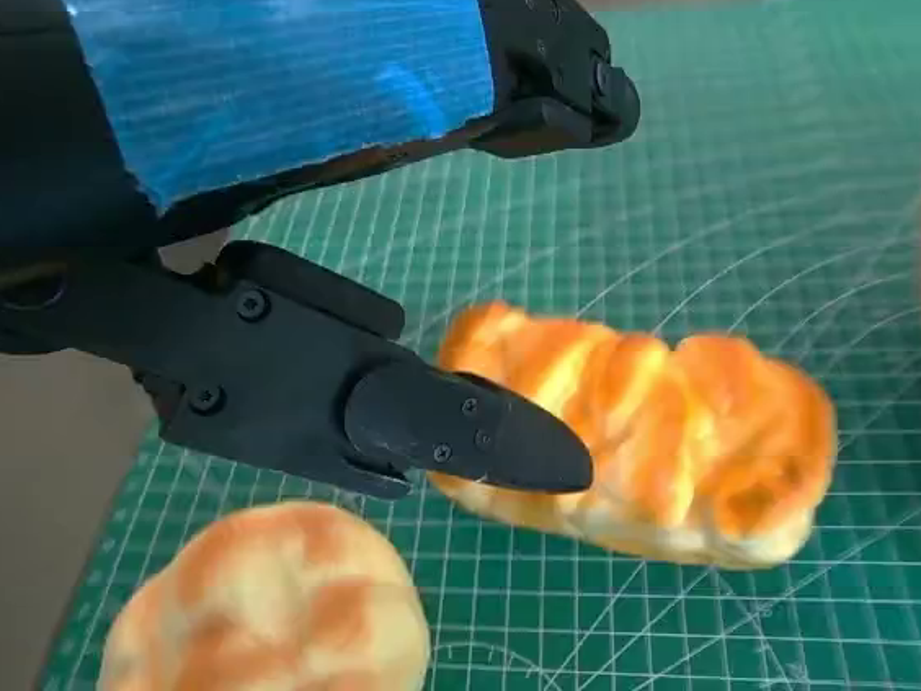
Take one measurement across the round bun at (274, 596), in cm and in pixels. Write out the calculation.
Physical size ≈ 7.0 cm
Opposite edges: (133, 596), (418, 596)
Size in the image = 418 − 133 = 285 px
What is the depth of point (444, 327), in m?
0.242
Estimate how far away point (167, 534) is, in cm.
20.5
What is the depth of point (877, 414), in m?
0.200
